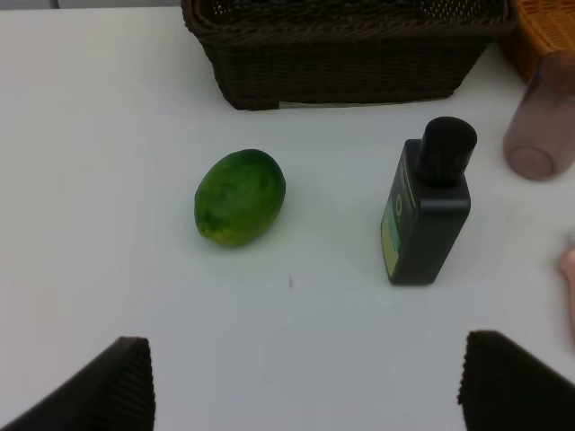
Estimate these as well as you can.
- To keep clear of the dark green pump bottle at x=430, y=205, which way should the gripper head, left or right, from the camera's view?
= left
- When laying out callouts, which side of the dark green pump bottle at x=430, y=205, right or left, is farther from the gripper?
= right
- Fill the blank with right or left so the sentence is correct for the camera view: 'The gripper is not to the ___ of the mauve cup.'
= right
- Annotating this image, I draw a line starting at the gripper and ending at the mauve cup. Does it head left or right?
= right
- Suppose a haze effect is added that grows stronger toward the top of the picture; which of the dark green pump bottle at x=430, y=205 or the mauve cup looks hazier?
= the mauve cup
